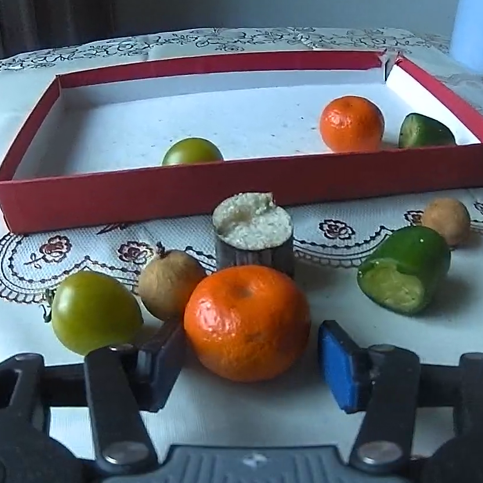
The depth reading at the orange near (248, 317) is 14 centimetres.
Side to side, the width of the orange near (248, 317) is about 4 centimetres.
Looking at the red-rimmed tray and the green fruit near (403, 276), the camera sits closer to the green fruit.
